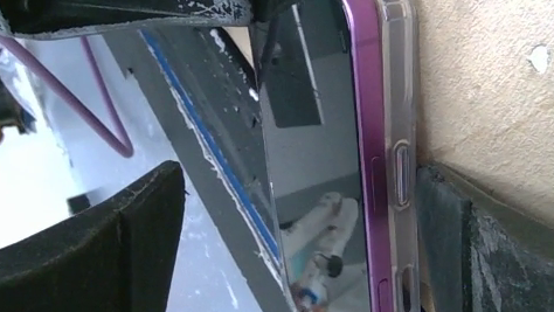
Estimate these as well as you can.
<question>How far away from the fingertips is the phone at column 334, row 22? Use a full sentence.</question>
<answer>The distance separating the phone at column 334, row 22 from the fingertips is 4.6 centimeters.</answer>
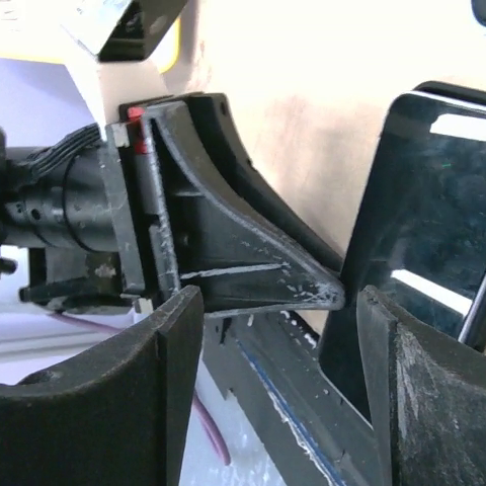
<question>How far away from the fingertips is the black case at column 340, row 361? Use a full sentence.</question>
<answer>The distance separating the black case at column 340, row 361 from the fingertips is 10.1 centimeters.</answer>
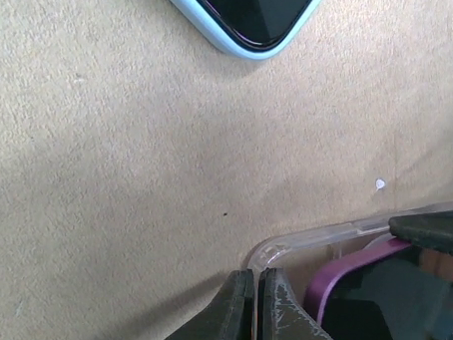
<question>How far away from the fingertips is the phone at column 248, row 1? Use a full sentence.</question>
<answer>The distance separating the phone at column 248, row 1 from the fingertips is 8.6 centimeters.</answer>
